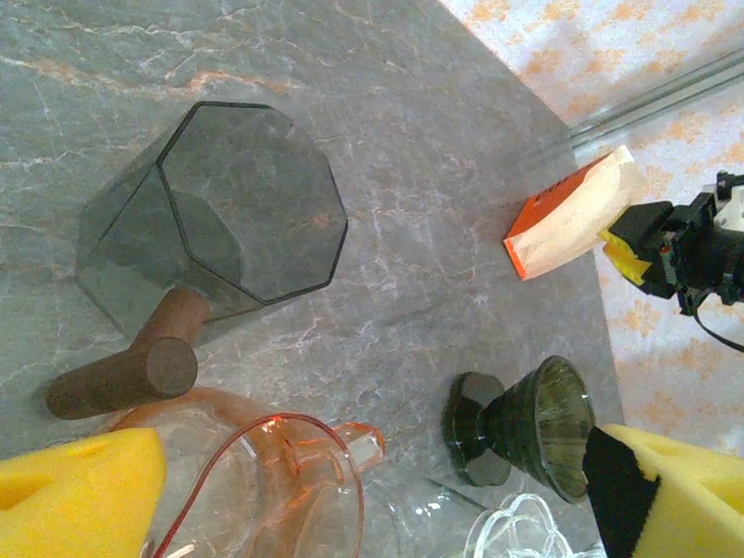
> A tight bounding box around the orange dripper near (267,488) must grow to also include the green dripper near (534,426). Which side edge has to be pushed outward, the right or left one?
Right.
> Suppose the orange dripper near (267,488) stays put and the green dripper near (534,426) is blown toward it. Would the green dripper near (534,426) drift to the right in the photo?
No.
